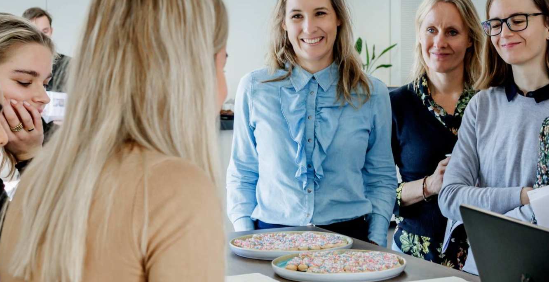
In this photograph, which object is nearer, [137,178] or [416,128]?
[137,178]

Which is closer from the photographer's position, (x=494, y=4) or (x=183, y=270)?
(x=183, y=270)

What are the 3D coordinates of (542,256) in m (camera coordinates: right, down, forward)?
(0.41, 0.18, 1.10)

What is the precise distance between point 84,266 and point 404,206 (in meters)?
1.74

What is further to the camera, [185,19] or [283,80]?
[283,80]

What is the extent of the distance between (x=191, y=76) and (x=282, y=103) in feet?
4.91

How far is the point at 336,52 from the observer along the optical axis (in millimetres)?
2562

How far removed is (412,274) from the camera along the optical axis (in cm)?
172

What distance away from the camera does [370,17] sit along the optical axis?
6.63 meters

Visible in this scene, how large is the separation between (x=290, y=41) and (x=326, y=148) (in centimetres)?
41

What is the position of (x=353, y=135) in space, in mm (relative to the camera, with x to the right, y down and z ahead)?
(267, -20, 2440)

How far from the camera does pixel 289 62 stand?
2549 mm

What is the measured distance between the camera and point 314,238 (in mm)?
2045

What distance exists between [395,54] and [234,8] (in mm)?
1545

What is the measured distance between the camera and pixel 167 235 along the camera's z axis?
2.93 feet

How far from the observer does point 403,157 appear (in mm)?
2571

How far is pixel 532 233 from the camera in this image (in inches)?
43.7

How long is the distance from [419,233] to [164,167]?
1.69 meters

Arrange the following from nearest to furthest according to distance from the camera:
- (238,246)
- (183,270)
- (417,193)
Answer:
(183,270) → (238,246) → (417,193)

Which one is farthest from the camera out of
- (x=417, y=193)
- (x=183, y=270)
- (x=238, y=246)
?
(x=417, y=193)

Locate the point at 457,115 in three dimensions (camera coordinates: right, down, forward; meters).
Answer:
(0.63, -0.09, 2.49)

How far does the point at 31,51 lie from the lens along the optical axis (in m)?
1.91

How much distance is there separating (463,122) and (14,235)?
160 cm
